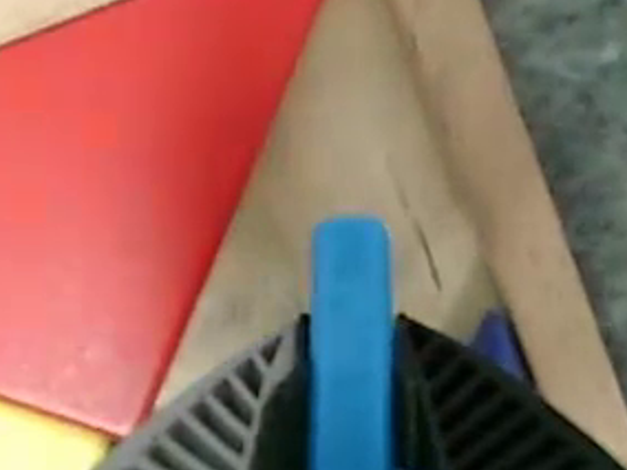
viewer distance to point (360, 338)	10.3 centimeters
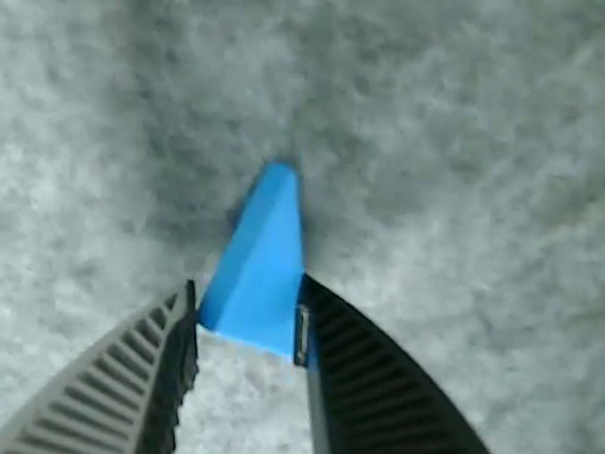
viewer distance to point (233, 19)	11.5 centimeters
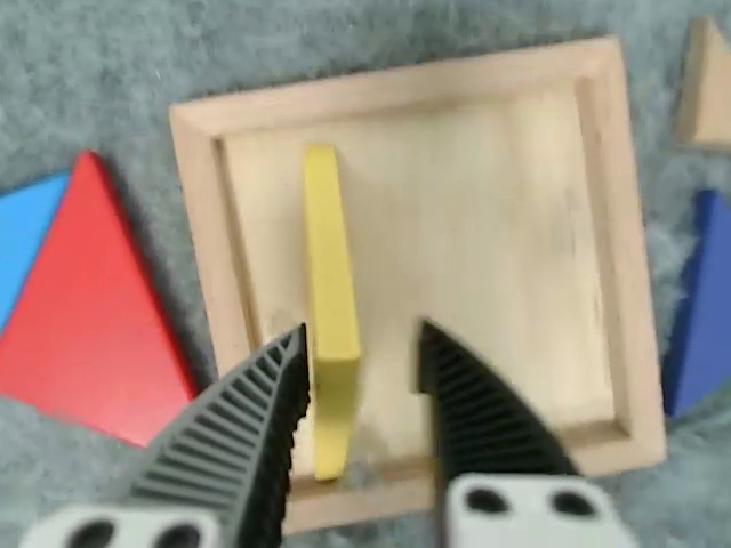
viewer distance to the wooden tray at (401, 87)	11.2 centimeters
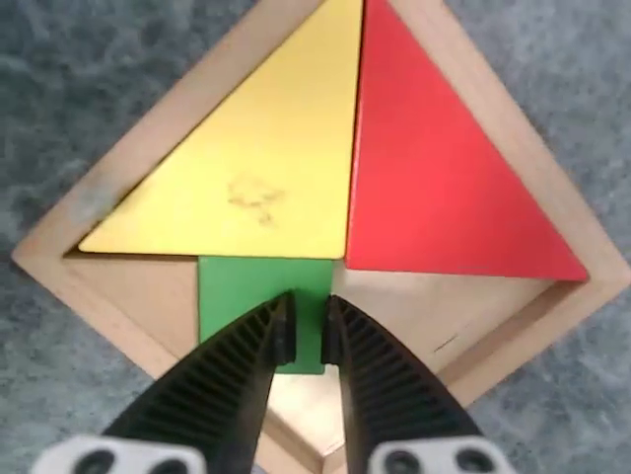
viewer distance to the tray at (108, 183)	11.5 centimeters
